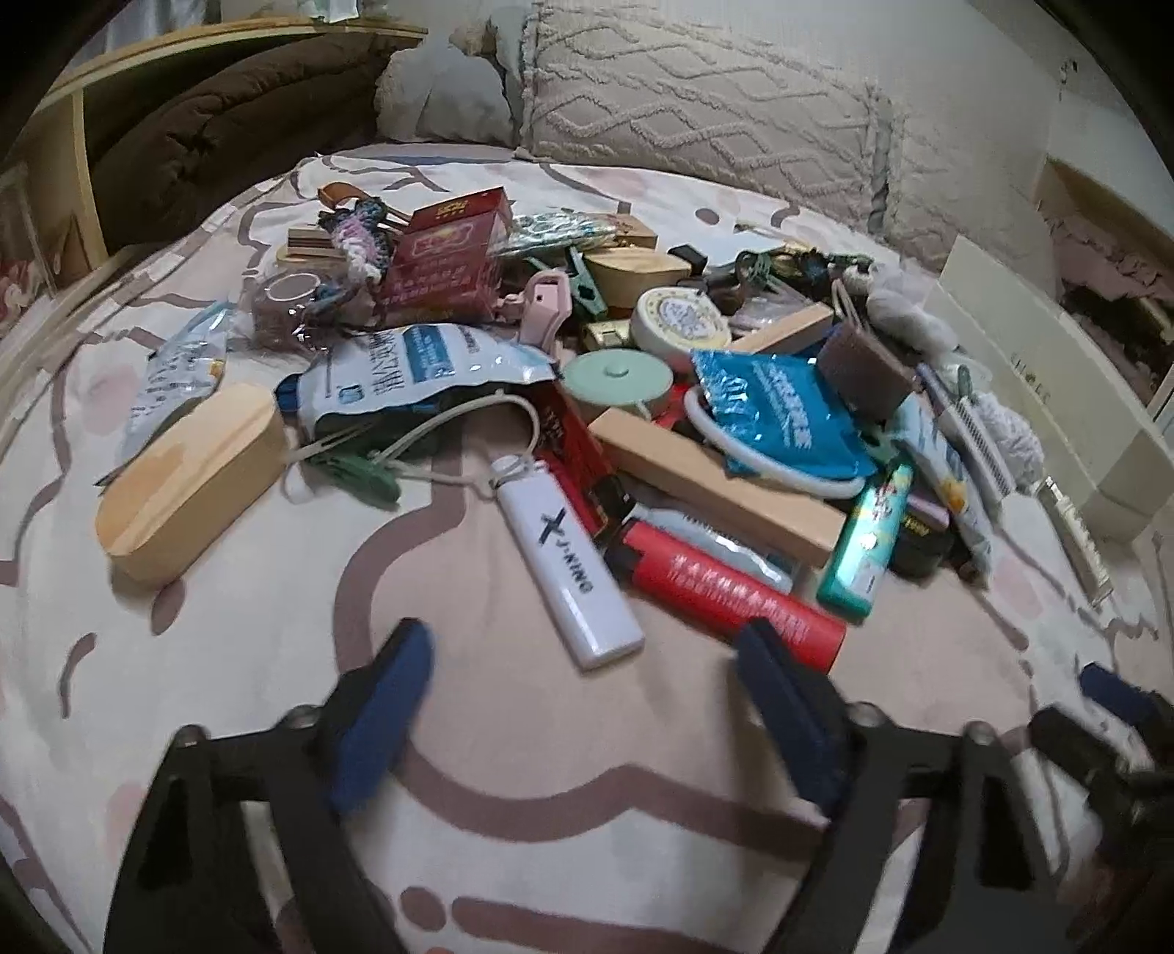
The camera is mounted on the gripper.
### The white lighter stays where it is. Does the wooden block at x=800, y=525 need to be moved left or right to reach it?
left

### I'm trying to figure out the layout here. Is the red box at x=446, y=266 on the left or the right of the wooden block at x=800, y=525 in the photo?
left

### I'm curious, is the white lighter wider than 0.049 m? Answer yes or no.
no

### In this photo, which way must the red box at x=446, y=266 travel vertically to reach the wooden block at x=800, y=525: up or down?
down

